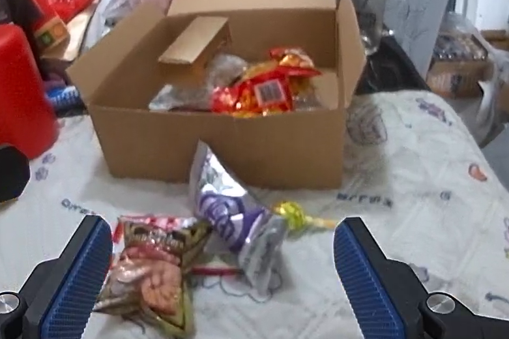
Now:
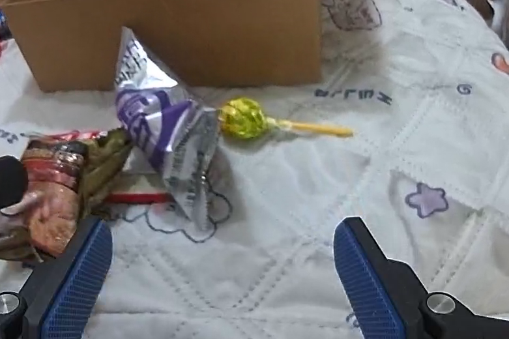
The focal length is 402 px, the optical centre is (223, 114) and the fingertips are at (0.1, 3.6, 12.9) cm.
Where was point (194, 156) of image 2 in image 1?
[264, 246]
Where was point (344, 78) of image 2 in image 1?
[358, 185]
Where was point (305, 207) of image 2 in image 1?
[333, 279]
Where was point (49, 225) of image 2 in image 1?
[160, 291]
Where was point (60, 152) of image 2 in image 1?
[163, 238]
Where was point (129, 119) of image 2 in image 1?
[216, 218]
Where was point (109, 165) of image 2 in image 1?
[197, 248]
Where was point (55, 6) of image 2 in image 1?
[143, 117]
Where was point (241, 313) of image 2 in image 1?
out of view
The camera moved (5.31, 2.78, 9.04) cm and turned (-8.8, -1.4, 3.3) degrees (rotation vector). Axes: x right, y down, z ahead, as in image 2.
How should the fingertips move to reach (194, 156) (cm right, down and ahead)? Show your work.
In image 1: (264, 246)
Lens distortion: small
Corrected for the turn = (264, 246) rotated by (8.8, 1.4, -3.3) degrees = (278, 178)
Parallax in x = 278 − 194 = 84 px
Pixels from centre = 278 − 223 = 55 px
Depth = (focal length × move right − pixels from centre × move ahead) / parallax = (402 × 5.31 − 55 × 9.04) / 84 = (2134.62 − 497.2) / 84 = 1637.42 / 84 = 19.5 cm
Right of the camera = (x − centre x) × depth / focal length = (194 − 223) × 19.5 / 402 = -1.4 cm
Down from the camera = (y − centre y) × depth / focal length = (156 − 114) × 19.5 / 402 = 2.0 cm
From the fingertips = (right, down, depth) − fingertips = (-1.4, 2.0, 19.5) − (0.1, 3.6, 12.9) = (-1.5, -1.6, 6.6) cm
Would closing now pinch that exact spot? no
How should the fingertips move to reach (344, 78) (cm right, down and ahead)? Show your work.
In image 1: (358, 185)
Lens distortion: too large to triangulate
Depth ≈ 25.9 cm
Right of the camera ≈ 8.1 cm
Down from the camera ≈ -2.4 cm
From the fingertips = (right, down, depth) − fingertips = (8.1, -2.4, 25.9) − (0.1, 3.6, 12.9) = (8.0, -6.0, 13.0) cm
Would closing now pinch that exact spot? no
